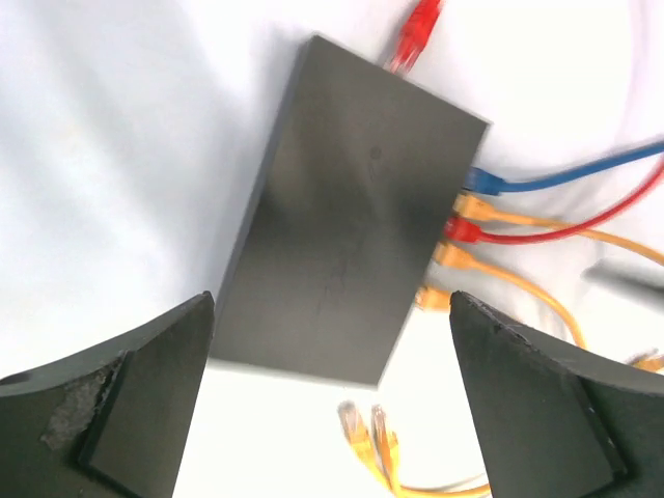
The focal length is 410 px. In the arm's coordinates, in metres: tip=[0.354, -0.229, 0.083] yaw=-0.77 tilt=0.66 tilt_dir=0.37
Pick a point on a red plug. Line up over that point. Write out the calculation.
Red plug: at (416, 31)
Going straight down, the gripper lands at: (300, 262)
Offset right in the image ≈ 0.060 m
Offset up in the image ≈ 0.104 m
Image right, in the arm's axes = (cos(yaw), sin(yaw)) = (cos(-0.77), sin(-0.77)) = (0.718, -0.696)
Image up, in the arm's axes = (-sin(yaw), cos(yaw)) = (0.696, 0.718)
Move = offset right · image right + offset up · image up = 0.060 · (0.718, -0.696) + 0.104 · (0.696, 0.718) = (0.115, 0.033) m
Goal = tip + move = (0.354, -0.229) + (0.115, 0.033) = (0.469, -0.196) m
Distance to move = √(0.115² + 0.033²) = 0.120 m
Already lined up (within 0.02 m)? 0.120 ≥ 0.02, so no
